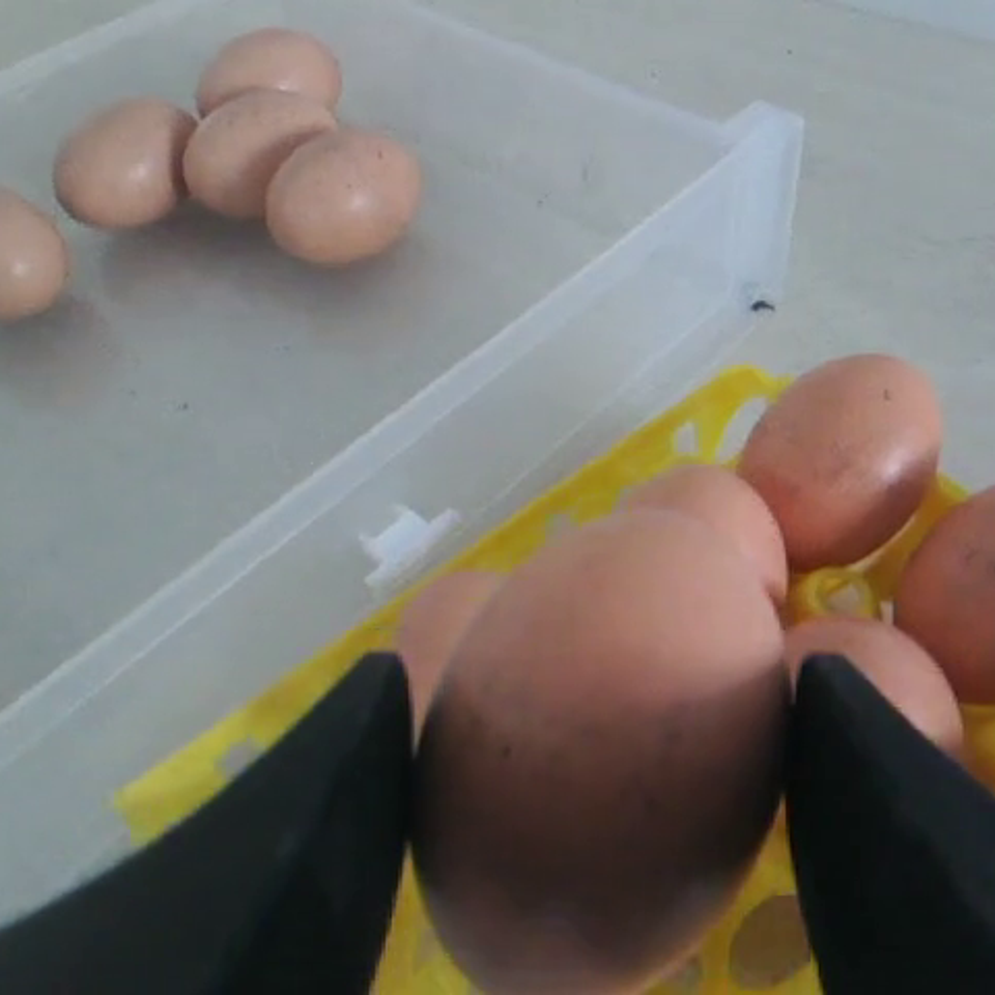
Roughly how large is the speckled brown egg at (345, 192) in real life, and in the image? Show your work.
True span ≈ 4.8 cm
Opposite edges: (311, 261), (374, 135)
Span in pixels = √((374 − 311)² + (261 − 135)²) = 141 px
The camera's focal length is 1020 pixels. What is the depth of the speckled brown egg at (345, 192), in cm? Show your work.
Distance = focal length × true span ÷ span in pixels = 1020 × 4.8 ÷ 141 = 34.7 cm
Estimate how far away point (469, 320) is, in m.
0.358
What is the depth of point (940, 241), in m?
0.381
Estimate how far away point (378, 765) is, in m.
0.100
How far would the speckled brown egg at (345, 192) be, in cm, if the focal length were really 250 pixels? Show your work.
Distance = focal length × true span ÷ span in pixels = 250 × 4.8 ÷ 141 = 8.5 cm
